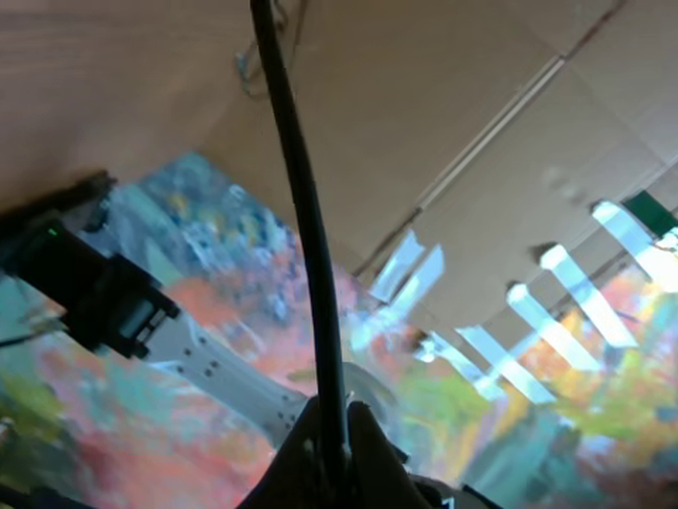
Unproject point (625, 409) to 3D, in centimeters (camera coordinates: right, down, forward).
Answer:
(71.6, 38.7, 113.3)

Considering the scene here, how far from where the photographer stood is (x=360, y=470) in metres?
0.063

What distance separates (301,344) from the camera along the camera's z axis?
1.163m

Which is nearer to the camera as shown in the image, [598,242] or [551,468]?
[598,242]

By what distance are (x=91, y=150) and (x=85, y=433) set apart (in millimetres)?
1178

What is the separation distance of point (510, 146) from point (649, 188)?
0.300 meters

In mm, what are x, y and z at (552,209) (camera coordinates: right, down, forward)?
(448, -93, 956)

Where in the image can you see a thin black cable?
(305, 212)

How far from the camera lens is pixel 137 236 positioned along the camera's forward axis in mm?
1084

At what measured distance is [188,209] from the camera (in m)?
1.046

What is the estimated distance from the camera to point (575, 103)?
868 millimetres

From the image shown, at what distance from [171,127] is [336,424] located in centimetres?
69.9

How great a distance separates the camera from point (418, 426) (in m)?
1.225

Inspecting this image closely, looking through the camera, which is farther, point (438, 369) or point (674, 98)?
point (438, 369)

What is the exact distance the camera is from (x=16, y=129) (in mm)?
348

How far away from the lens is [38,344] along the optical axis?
1.233 meters

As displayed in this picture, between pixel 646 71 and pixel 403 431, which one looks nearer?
pixel 646 71

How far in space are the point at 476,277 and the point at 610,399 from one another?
0.487 meters
